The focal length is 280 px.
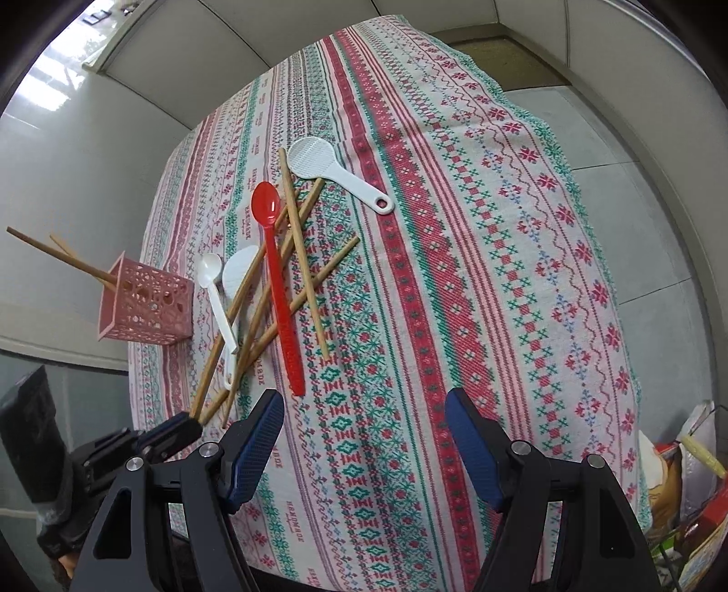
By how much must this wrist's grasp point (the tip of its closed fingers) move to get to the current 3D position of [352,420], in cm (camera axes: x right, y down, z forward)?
(-1.0, 3.3, 5.7)

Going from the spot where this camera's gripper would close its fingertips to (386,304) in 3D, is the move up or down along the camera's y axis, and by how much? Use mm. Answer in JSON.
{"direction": "up", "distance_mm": 47}

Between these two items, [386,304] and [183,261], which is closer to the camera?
[386,304]

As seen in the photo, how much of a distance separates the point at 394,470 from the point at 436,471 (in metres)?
0.028

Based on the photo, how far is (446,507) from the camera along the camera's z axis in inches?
5.93

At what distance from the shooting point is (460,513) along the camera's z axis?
0.146 m

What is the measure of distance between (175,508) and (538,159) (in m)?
0.568

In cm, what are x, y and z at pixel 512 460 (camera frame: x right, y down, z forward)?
(4.3, 4.1, 6.6)

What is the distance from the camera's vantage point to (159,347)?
30.4 centimetres

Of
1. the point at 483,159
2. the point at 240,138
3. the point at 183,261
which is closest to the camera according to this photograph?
the point at 483,159

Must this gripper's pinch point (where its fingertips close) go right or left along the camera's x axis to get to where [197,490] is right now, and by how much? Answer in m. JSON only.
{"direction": "left", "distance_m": 0.046}

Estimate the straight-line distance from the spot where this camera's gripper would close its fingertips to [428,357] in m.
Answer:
0.060

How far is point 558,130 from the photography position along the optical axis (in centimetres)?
43.8

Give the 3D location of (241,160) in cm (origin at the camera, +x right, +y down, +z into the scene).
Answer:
(-17.1, -22.0, 31.3)

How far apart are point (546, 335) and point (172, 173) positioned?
26.42 inches

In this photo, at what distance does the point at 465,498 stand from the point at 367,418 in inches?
3.45

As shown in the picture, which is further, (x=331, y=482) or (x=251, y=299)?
(x=251, y=299)

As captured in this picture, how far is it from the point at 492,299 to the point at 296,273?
0.152 m

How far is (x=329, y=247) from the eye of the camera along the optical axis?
21.7 centimetres

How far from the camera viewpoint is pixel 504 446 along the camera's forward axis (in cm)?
7.3

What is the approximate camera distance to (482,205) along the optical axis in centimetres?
17.2

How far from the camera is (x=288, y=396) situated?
0.688 ft

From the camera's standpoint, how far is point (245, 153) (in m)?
0.314

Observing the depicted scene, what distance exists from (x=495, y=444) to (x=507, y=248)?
0.133 metres

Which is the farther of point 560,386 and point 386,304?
point 386,304

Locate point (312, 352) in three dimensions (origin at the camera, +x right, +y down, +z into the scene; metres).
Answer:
(-0.040, 0.024, 0.208)

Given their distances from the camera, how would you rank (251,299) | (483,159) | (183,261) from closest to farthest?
(483,159), (251,299), (183,261)
